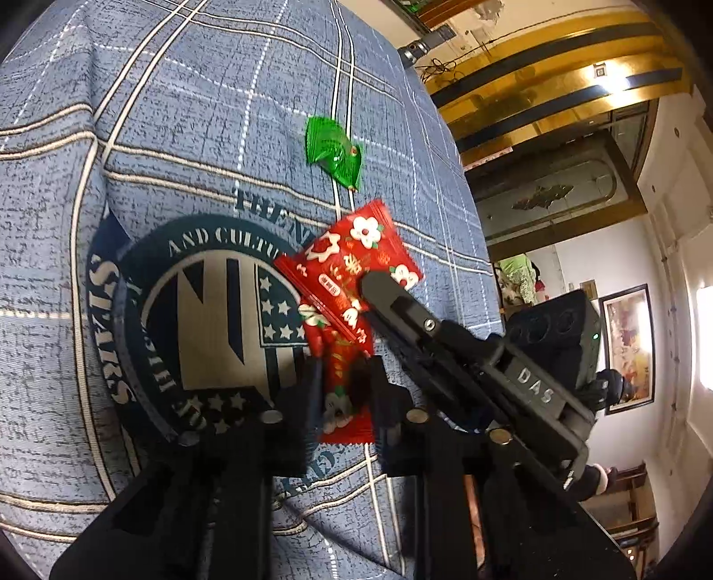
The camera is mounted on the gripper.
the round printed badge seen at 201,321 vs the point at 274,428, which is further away the round printed badge seen at 201,321
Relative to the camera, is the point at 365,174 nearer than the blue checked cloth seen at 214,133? no
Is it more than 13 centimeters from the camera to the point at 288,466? no
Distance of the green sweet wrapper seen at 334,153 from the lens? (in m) roughly 0.161 meters
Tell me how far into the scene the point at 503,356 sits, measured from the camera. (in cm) roughly 9.6 centimeters
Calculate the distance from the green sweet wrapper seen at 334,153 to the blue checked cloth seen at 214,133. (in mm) roughly 77 millimeters
